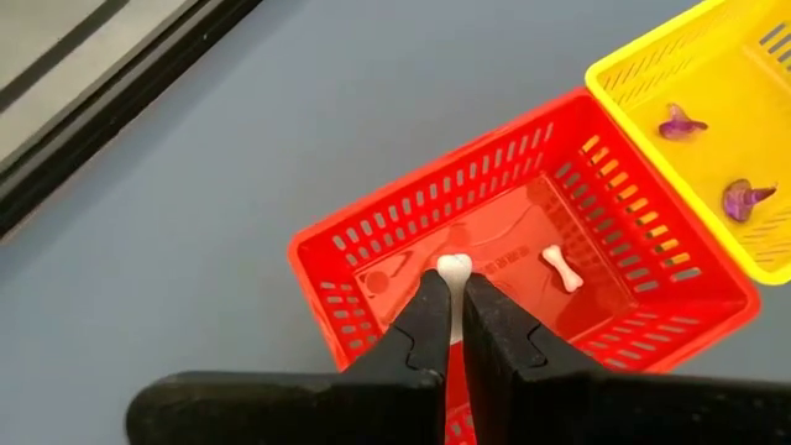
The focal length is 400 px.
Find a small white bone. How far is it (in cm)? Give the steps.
Position in the image: (572, 279)
Edge pixels: (546, 247), (576, 288)
Size in the image = √((576 − 546)² + (288 − 247)²) = 51 px
True size ≈ 2.5 cm
Depth = focal length × true size ÷ size in the image = 400 × 2.5 ÷ 51 = 19.6 cm
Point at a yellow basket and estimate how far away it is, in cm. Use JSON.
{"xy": [707, 63], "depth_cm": 23.4}
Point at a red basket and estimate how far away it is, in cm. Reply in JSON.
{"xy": [550, 183], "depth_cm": 22.1}
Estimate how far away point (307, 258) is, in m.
0.17
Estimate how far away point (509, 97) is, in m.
0.24
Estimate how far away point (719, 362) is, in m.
0.20
